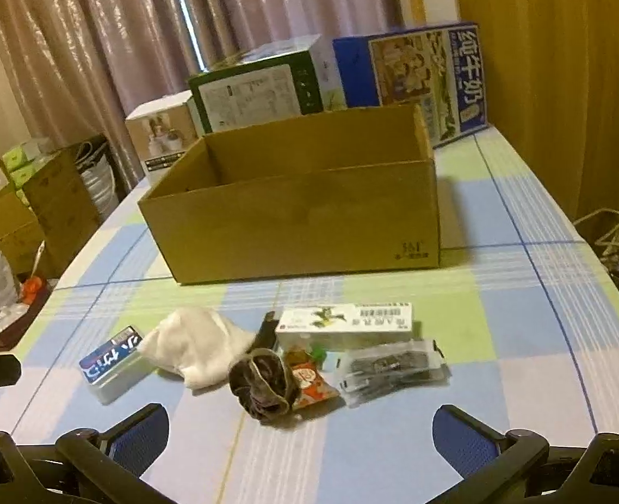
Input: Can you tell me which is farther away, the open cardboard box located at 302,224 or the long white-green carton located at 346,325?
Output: the open cardboard box
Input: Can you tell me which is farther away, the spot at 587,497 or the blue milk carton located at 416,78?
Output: the blue milk carton located at 416,78
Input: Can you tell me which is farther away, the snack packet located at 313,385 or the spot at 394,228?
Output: the spot at 394,228
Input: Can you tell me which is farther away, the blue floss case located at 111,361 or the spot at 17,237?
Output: the spot at 17,237
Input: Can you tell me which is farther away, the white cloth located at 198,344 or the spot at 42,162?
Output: the spot at 42,162
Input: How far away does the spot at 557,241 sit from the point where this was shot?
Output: 443 millimeters
